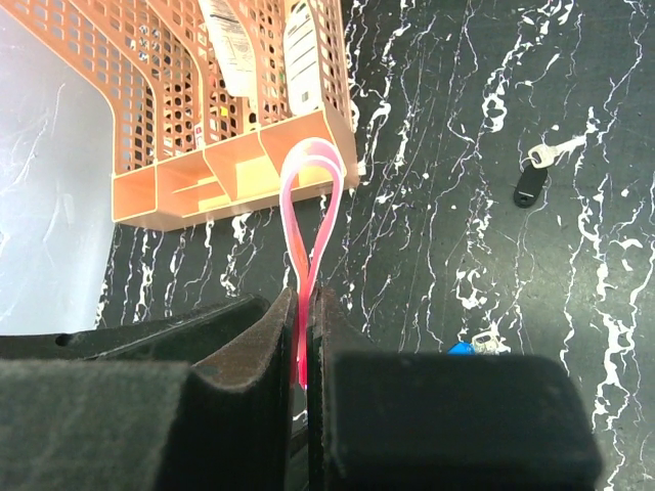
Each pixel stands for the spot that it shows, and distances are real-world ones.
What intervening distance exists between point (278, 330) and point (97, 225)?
2.263ft

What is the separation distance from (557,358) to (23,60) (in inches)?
29.43

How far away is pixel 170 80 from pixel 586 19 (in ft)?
1.68

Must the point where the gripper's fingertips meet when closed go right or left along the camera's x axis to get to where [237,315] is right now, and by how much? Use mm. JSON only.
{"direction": "left", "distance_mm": 34}

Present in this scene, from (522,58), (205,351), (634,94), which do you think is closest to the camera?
(205,351)

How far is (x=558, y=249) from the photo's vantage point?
39.1cm

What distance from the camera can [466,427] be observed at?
0.03 m

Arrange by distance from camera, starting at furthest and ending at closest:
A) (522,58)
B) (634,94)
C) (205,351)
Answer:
(522,58) > (634,94) > (205,351)

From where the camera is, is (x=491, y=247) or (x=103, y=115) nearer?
(x=491, y=247)

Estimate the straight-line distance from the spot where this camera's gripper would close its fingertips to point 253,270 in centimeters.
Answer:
40.2

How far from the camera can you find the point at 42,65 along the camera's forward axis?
1.849 feet

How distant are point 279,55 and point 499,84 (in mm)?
279

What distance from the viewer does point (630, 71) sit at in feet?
1.26

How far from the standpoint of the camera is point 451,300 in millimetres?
427

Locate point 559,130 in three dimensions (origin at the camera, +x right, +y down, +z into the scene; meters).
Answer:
(0.234, -0.120, 0.403)

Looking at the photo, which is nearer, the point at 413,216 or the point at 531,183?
the point at 531,183

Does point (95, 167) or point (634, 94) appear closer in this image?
point (634, 94)

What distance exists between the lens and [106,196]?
67.9cm

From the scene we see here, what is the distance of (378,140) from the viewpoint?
486 millimetres

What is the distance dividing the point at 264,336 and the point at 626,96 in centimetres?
44.8

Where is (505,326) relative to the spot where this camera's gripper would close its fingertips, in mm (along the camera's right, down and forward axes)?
(186, 61, 253)

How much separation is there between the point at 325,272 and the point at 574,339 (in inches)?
10.59

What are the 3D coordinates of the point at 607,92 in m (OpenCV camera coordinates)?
(0.273, -0.153, 0.389)

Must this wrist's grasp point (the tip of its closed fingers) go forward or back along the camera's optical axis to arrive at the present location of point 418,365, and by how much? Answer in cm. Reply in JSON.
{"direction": "back", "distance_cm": 11.5}

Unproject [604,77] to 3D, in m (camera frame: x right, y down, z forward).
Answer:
(0.272, -0.169, 0.392)

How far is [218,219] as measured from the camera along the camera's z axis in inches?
22.67

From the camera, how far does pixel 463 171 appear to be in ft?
1.44
